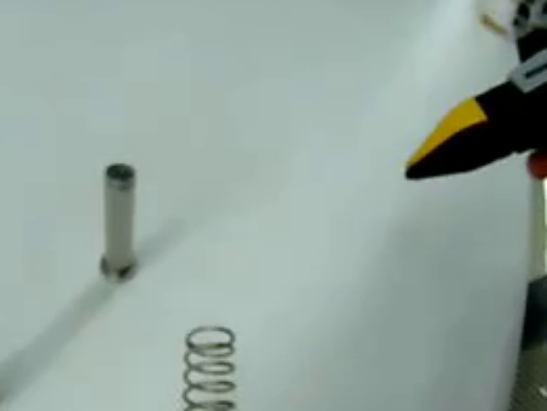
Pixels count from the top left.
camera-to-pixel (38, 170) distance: 0.22 m
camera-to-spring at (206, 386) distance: 0.16 m
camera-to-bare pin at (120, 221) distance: 0.16 m
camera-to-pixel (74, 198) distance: 0.21 m
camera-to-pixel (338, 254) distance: 0.24 m
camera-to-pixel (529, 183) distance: 0.37 m
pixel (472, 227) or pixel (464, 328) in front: pixel (464, 328)
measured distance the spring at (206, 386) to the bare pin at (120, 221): 0.07 m
